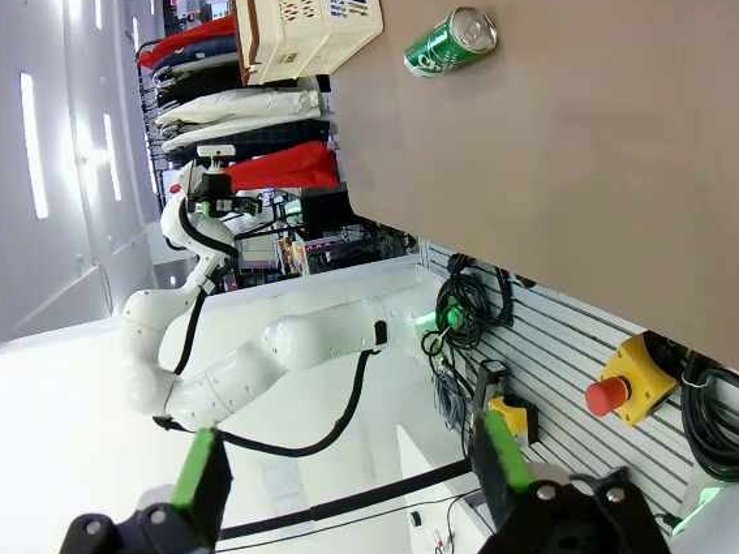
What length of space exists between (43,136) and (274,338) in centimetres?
351.0

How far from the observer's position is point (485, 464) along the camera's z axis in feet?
0.410

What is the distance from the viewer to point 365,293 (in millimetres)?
2149

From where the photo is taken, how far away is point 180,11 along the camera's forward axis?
23.351 feet

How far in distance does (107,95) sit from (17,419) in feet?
15.533

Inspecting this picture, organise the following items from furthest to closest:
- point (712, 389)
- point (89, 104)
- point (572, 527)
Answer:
point (89, 104), point (712, 389), point (572, 527)

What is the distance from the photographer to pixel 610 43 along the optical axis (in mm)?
285

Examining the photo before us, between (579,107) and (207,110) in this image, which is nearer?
(579,107)

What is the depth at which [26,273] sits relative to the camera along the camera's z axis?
250.4cm

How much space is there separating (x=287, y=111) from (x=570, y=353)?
164.2 cm

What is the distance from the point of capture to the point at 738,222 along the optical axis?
0.222m

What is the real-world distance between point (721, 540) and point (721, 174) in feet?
0.983

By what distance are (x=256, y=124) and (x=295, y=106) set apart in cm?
18.5

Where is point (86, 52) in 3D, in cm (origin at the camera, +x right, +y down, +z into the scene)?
(-321.5, -258.4, 425.6)

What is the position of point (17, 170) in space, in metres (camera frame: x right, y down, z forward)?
(-2.447, -0.760, 2.567)

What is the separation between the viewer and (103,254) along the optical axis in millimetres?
4146

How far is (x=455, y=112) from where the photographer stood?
0.542 metres

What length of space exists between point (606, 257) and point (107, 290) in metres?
4.512

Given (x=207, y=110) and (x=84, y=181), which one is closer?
(x=207, y=110)

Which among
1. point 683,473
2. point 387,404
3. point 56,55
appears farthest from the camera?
point 56,55

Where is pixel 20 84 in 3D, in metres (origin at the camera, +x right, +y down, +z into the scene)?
(-2.626, -1.476, 2.630)

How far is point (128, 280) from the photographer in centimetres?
468.9

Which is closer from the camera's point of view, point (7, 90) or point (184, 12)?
point (7, 90)
